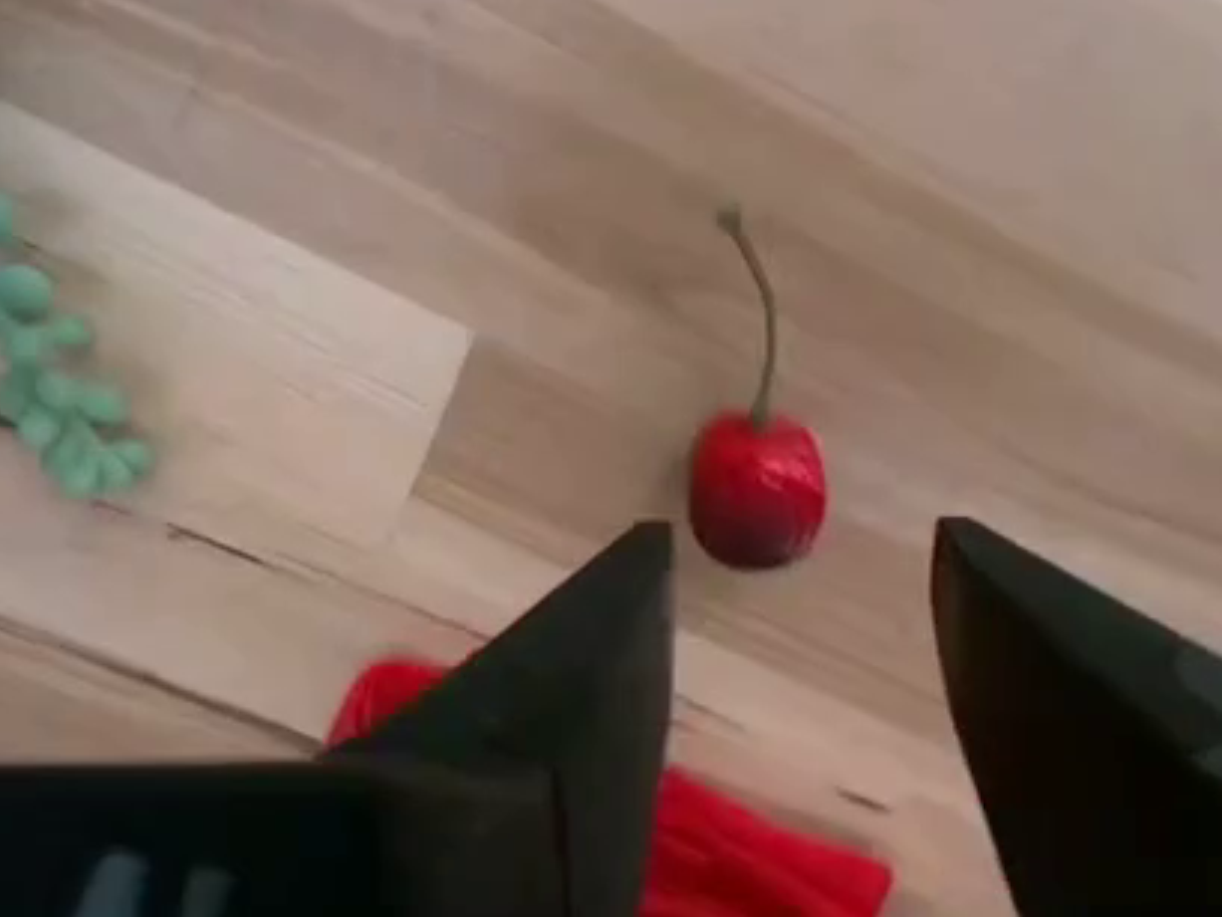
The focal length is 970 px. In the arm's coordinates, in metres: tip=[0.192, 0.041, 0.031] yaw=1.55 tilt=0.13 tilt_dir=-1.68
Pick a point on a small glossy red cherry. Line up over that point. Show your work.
Small glossy red cherry: pixel (754, 488)
Spot straight below the gripper: (829, 435)
Error right in the picture ≈ -0.010 m
Error up in the picture ≈ -0.005 m
Picture right, in the arm's axes = (cos(yaw), sin(yaw)) = (cos(1.55), sin(1.55)) = (0.021, 1.000)
Picture up, in the arm's axes = (-sin(yaw), cos(yaw)) = (-1.000, 0.021)
Move = error right * picture right + error up * picture up = -0.010 * (0.021, 1.000) + (-0.005) * (-1.000, 0.021) = (0.005, -0.010) m
Target = tip + move = (0.192, 0.041) + (0.005, -0.010) = (0.197, 0.031) m
Distance to move = sqrt(0.005^2 + (-0.010)^2) = 0.011 m
Lined up before moving (within 0.02 m)? 0.011 < 0.02, so yes
